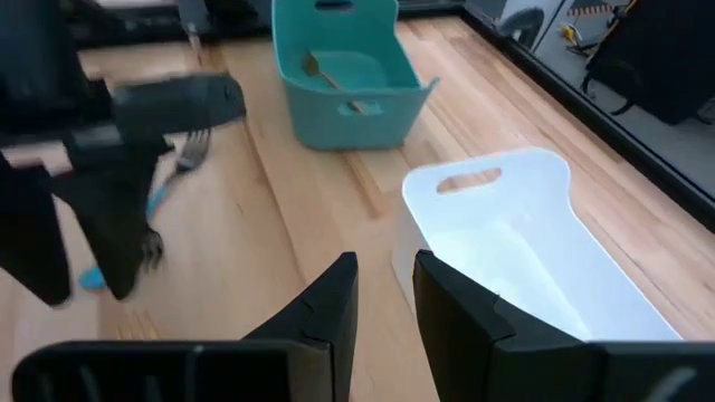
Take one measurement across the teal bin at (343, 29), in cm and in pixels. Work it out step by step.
Real size ~ 16.0 cm
Edges: (280, 74), (415, 74)
Size in pixels = 415 - 280 = 135 px
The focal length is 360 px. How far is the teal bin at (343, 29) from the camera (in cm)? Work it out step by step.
Depth = focal length * real size / size in pixels = 360 * 16.0 / 135 = 42.7 cm
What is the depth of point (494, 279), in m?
0.29
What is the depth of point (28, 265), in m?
0.17
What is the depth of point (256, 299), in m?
0.26
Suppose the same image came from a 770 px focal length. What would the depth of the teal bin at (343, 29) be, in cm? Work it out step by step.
Depth = focal length * real size / size in pixels = 770 * 16.0 / 135 = 91.3 cm
